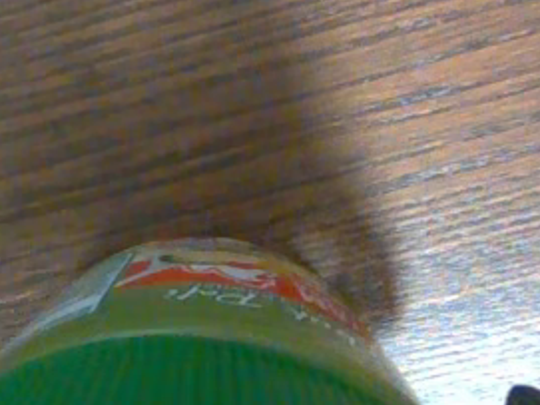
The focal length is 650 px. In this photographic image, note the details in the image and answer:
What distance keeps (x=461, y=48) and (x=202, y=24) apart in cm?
4.6

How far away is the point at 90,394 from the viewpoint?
5.9cm

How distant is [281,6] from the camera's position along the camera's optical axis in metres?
0.116

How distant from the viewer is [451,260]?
12.3 centimetres

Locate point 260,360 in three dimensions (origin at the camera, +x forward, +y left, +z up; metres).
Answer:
(0.067, 0.001, -0.016)

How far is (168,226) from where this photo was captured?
0.118m

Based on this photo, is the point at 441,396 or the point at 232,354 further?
the point at 441,396

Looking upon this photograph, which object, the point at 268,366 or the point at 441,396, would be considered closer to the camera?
the point at 268,366

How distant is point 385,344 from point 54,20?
0.085 metres

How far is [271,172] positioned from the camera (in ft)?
0.390

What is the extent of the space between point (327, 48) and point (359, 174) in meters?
0.023

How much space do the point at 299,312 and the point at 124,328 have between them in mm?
25

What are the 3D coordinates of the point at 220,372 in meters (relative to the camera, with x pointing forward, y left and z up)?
(0.063, 0.005, -0.016)

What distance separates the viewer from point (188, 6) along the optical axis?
114mm

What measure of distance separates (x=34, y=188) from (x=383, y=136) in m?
0.064

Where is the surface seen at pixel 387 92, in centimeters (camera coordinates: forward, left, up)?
(11.9, -2.0, 2.0)

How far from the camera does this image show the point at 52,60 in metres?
0.113

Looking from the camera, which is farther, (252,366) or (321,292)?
(321,292)

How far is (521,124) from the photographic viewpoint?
0.399 ft

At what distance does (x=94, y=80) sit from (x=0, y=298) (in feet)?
0.147

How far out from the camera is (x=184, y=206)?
4.65 inches
